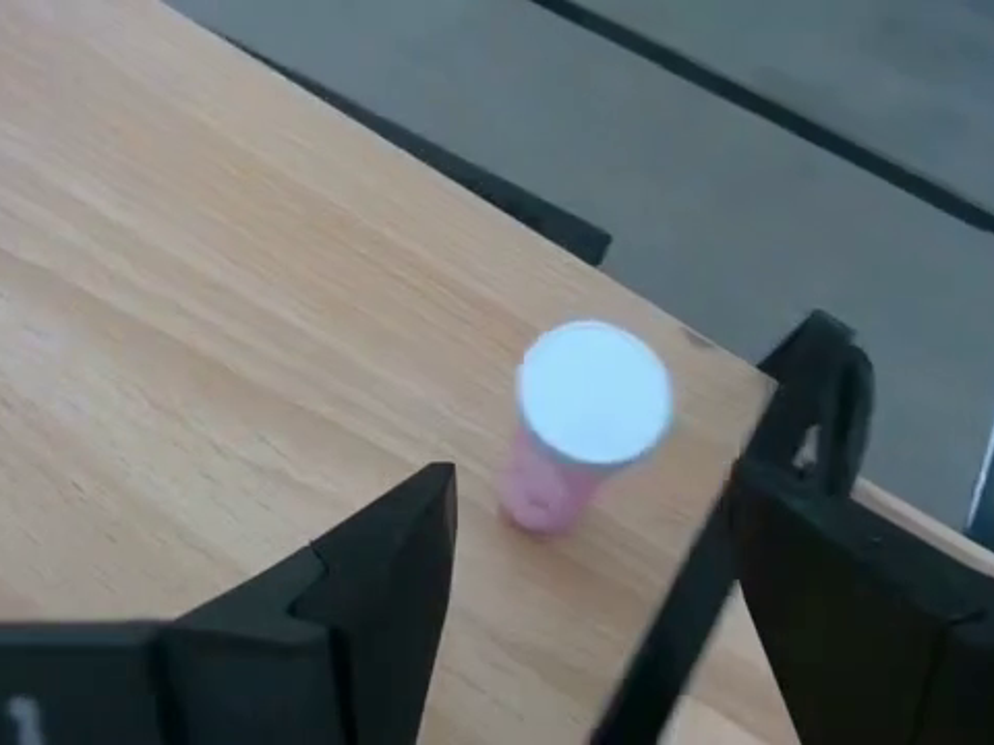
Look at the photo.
The Euclidean distance from the gripper fingertips to the white cap is 2 centimetres.
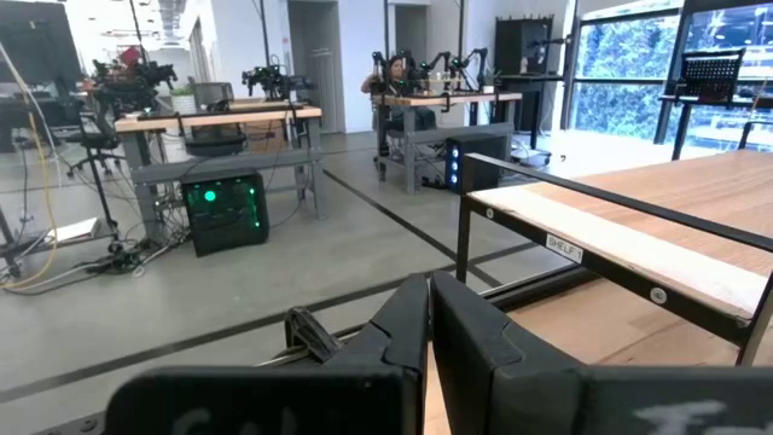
The Euclidean distance from the gripper fingertips to the black frame rail is 14 centimetres.
